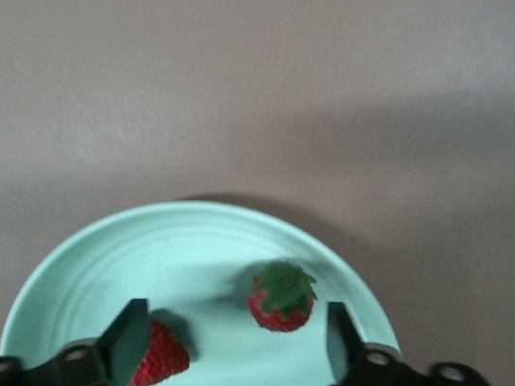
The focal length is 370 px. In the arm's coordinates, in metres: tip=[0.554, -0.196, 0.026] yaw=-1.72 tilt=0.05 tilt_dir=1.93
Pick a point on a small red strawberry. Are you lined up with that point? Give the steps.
Small red strawberry: pixel (281, 298)
Going straight down, the gripper lands at: (242, 303)
Gap right in the image ≈ 0.020 m
Gap up in the image ≈ 0.013 m
Image right, in the arm's axes = (cos(yaw), sin(yaw)) = (cos(-1.72), sin(-1.72)) = (-0.149, -0.989)
Image up, in the arm's axes = (-sin(yaw), cos(yaw)) = (0.989, -0.149)
Move = gap right × image right + gap up × image up = 0.020 × (-0.149, -0.989) + 0.013 × (0.989, -0.149) = (0.010, -0.022) m
Goal = tip + move = (0.554, -0.196) + (0.010, -0.022) = (0.564, -0.218) m
Length of the move = √(0.010² + (-0.022)²) = 0.024 m
Lined up (within 0.02 m)? 0.024 ≥ 0.02, so no
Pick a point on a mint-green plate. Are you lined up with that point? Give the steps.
Mint-green plate: pixel (189, 256)
Going straight down, the gripper lands at: (242, 303)
Gap right in the image ≈ -0.026 m
Gap up in the image ≈ 0.026 m
Image right, in the arm's axes = (cos(yaw), sin(yaw)) = (cos(-1.72), sin(-1.72)) = (-0.149, -0.989)
Image up, in the arm's axes = (-sin(yaw), cos(yaw)) = (0.989, -0.149)
Move = gap right × image right + gap up × image up = -0.026 × (-0.149, -0.989) + 0.026 × (0.989, -0.149) = (0.030, 0.022) m
Goal = tip + move = (0.554, -0.196) + (0.030, 0.022) = (0.584, -0.174) m
Length of the move = √(0.030² + 0.022²) = 0.037 m
Lined up (within 0.02 m)? 0.037 ≥ 0.02, so no
